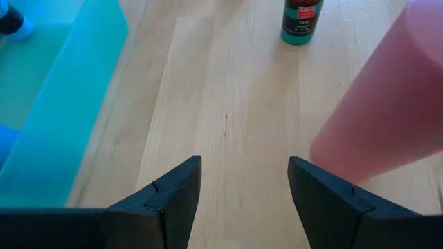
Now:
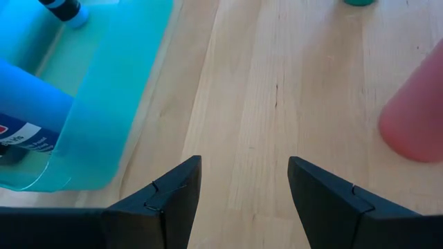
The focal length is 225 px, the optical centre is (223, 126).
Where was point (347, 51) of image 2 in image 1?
[286, 85]
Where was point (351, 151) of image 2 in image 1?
hidden
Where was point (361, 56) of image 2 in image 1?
[297, 90]
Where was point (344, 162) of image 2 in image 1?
[283, 187]
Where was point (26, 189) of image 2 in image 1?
out of view
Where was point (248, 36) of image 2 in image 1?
[200, 66]
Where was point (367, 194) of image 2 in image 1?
on the gripper
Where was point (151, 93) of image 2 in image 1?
[105, 120]
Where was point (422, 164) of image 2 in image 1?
hidden
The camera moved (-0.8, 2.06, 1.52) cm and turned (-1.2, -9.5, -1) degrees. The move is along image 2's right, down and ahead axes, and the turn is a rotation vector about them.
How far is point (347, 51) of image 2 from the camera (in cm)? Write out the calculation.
In image 1: (286, 85)
Lens distortion: small
Corrected for the turn = (286, 85) rotated by (1.2, 9.5, 1) degrees = (330, 79)
Parallax in y = 79 - 51 = 28 px
Pixels from centre = 79 - 126 = -47 px
Depth = (focal length * move down - pixels from centre * move ahead) / parallax = (225 * 2.06 - (-47) * 1.52) / 28 = (463.5 - (-71.44)) / 28 = 534.94 / 28 = 19.1 cm
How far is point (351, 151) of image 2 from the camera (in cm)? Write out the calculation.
In image 1: hidden, so can't triangulate
Depth by eye ~ 15.7 cm
